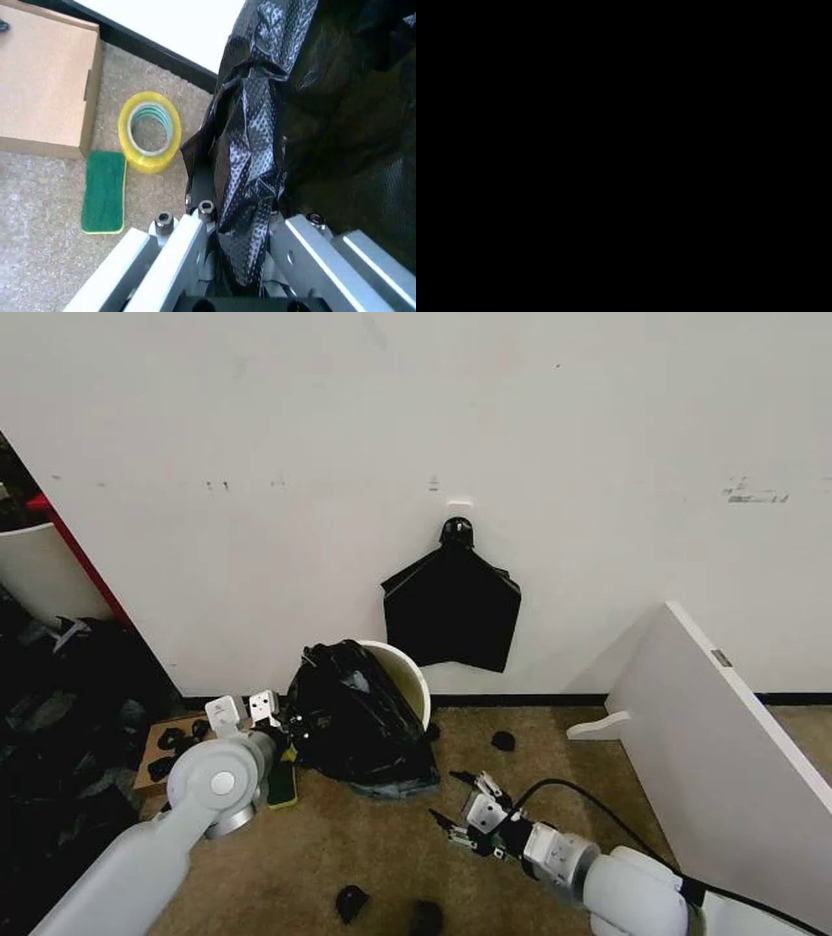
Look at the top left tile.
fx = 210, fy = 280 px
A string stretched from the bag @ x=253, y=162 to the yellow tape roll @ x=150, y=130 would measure forty centimetres.
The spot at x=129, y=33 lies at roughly forty-four centimetres from the camera.
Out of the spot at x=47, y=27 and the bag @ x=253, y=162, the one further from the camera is the spot at x=47, y=27.
